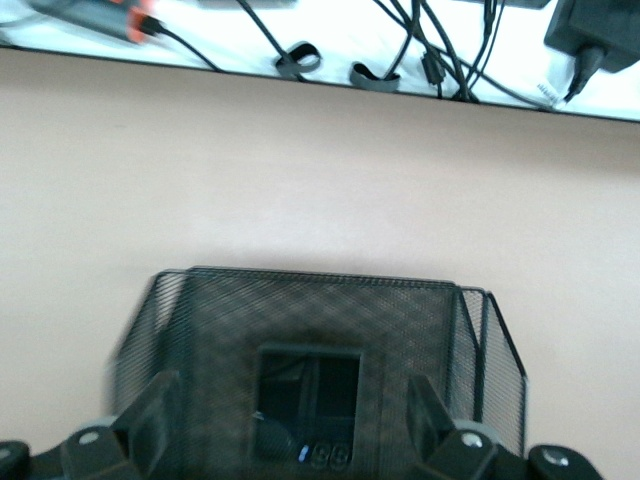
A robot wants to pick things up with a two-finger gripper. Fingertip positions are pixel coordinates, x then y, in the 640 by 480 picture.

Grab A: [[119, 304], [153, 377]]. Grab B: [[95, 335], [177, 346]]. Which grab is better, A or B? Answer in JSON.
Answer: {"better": "B", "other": "slips"}

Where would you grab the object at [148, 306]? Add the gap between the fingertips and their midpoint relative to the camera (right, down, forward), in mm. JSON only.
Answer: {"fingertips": [[134, 293], [135, 419]], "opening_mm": 81, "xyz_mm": [-121, 74, 247]}

